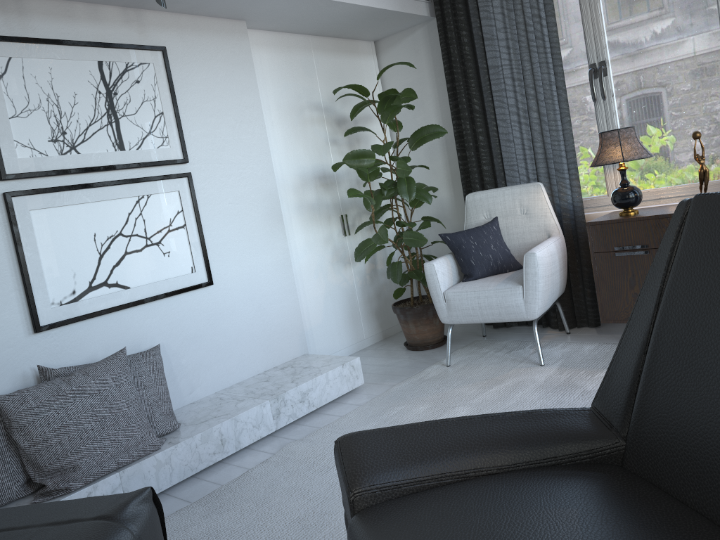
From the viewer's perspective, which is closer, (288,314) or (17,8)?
(17,8)

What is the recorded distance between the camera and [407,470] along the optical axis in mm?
1183

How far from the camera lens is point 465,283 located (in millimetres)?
3091

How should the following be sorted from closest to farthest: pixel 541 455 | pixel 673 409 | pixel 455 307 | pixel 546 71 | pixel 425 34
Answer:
pixel 673 409 → pixel 541 455 → pixel 455 307 → pixel 546 71 → pixel 425 34

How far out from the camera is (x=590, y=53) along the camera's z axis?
3210mm

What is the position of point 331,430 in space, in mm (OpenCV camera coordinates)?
(-115, 751, 2519)

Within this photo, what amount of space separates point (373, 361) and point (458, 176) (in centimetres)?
126

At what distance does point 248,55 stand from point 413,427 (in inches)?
94.4

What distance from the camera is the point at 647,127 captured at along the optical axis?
10.2ft

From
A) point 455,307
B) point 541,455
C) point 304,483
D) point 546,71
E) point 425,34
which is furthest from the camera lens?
point 425,34

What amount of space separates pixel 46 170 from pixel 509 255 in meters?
2.14

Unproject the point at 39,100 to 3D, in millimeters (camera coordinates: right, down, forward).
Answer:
(-1210, -547, 2354)

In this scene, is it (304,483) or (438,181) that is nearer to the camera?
(304,483)

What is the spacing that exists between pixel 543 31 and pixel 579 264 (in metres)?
1.24

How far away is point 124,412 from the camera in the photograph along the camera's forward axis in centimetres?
218

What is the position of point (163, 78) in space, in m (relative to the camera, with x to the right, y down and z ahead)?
(-0.87, -0.74, 2.76)

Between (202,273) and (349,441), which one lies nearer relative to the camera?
(349,441)

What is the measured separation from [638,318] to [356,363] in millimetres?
1948

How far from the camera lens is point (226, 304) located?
2.93 m

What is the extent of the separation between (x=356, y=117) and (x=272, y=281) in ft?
4.25

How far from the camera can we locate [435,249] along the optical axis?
13.3ft

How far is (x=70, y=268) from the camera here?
239 cm

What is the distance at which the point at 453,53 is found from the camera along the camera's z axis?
3.55 m
